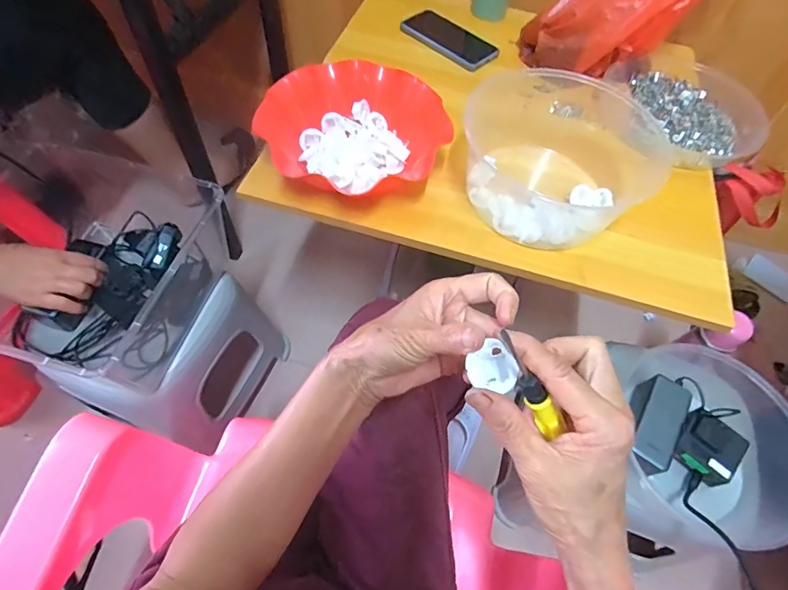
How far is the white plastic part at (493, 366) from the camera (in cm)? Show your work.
Edges: (493, 337), (493, 392)
Real size ≈ 3.2 cm
Apparent size = 392 − 337 = 55 px
Focal length ≈ 430 px
Distance = focal length × real size ÷ apparent size = 430 × 3.2 ÷ 55 = 25.0 cm
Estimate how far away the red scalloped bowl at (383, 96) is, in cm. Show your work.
Edges: (253, 134), (447, 114)
Real size ≈ 24.8 cm
Apparent size = √((447 − 253)² + (134 − 114)²) = 195 px
Distance = focal length × real size ÷ apparent size = 430 × 24.8 ÷ 195 = 54.7 cm
